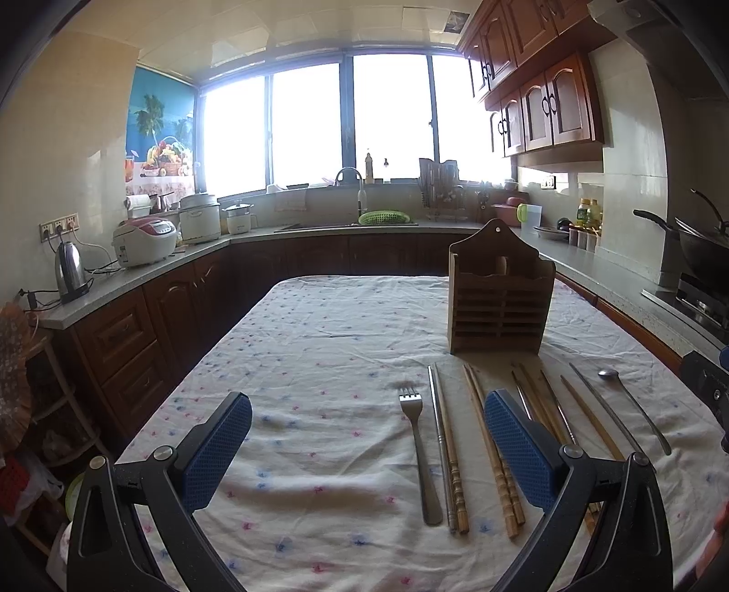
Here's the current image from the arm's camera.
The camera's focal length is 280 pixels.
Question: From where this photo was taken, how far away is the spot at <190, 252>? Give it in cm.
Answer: 115.3

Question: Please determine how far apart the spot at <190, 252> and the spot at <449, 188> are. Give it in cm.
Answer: 153.7

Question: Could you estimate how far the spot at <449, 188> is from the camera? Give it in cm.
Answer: 160.5

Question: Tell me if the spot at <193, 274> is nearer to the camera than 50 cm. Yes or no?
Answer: No

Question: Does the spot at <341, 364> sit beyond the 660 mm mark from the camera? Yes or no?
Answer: No

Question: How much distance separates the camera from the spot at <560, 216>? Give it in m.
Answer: 1.341

